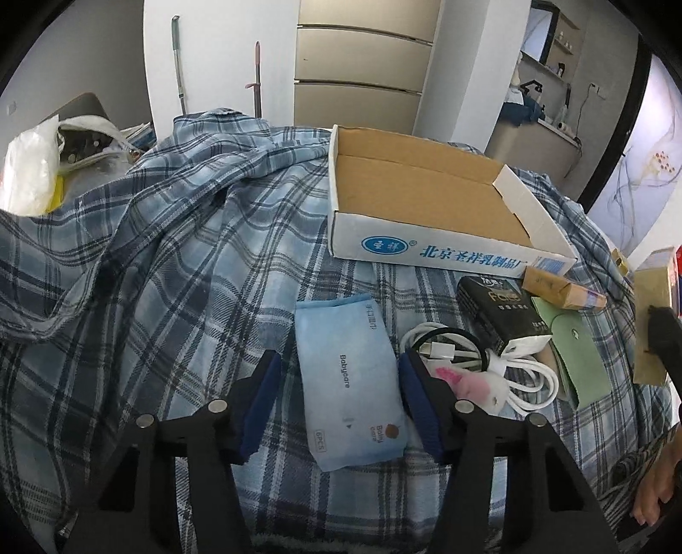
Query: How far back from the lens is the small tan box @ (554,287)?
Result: Approximately 15.3 cm
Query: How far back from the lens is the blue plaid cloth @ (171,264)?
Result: Approximately 15.9 cm
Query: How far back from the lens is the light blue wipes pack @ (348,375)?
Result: Approximately 10.8 cm
